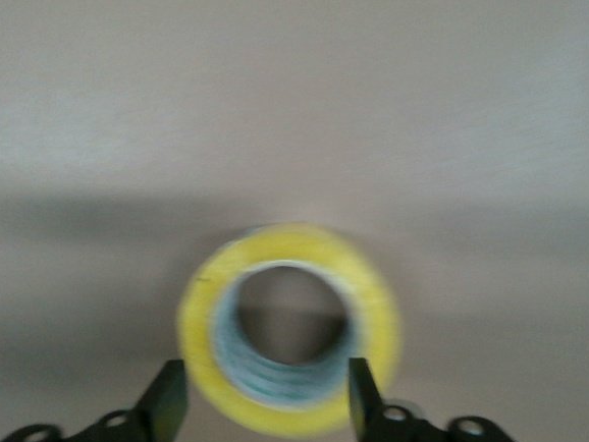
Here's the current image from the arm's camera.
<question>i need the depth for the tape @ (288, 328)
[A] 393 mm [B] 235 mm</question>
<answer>[B]</answer>
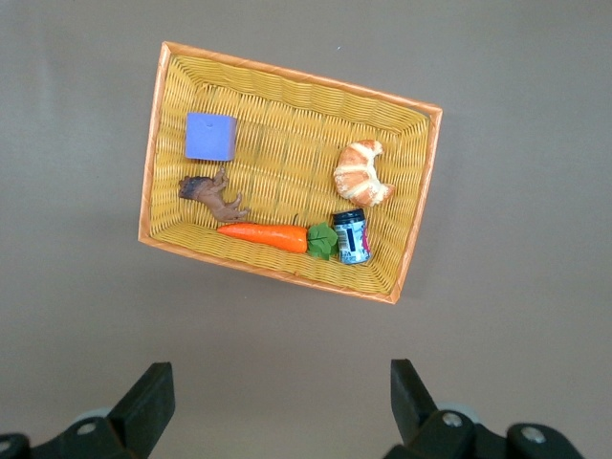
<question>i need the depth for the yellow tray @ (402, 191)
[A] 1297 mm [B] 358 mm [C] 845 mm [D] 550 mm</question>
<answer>[D]</answer>
